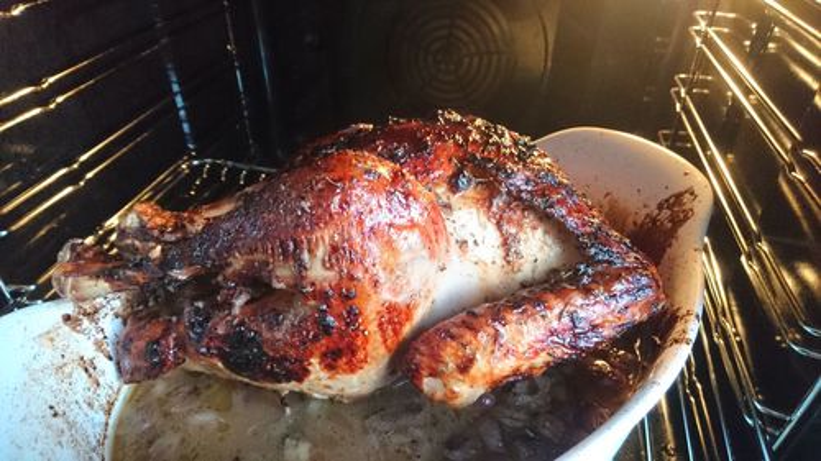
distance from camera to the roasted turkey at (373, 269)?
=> The z-distance from the camera to the roasted turkey at (373, 269) is 50.7 centimeters.
